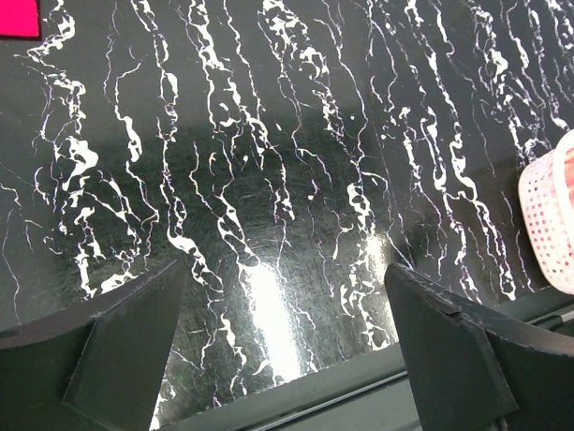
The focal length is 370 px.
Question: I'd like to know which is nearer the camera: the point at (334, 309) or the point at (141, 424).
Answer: point at (141, 424)

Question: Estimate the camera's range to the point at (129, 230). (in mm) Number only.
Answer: 385

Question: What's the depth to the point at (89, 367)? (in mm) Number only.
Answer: 78

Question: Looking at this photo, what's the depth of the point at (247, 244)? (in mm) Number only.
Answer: 414

